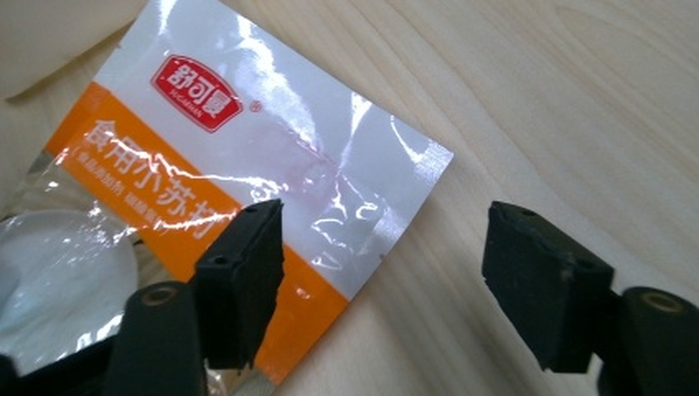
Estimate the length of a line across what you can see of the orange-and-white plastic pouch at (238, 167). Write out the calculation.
Real span ≈ 9.7 cm
Opposite edges: (168, 273), (309, 63)
Span in pixels = √((309 - 168)² + (273 - 63)²) = 253 px
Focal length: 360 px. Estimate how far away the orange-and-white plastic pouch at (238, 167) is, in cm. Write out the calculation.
Distance from the camera = focal length × real span / span in pixels = 360 × 9.7 / 253 = 13.8 cm
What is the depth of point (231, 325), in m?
0.067
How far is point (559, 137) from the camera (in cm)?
13.4
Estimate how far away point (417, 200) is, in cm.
13.0
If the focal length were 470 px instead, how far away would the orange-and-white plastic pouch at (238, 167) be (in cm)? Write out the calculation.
Distance from the camera = focal length × real span / span in pixels = 470 × 9.7 / 253 = 18.0 cm
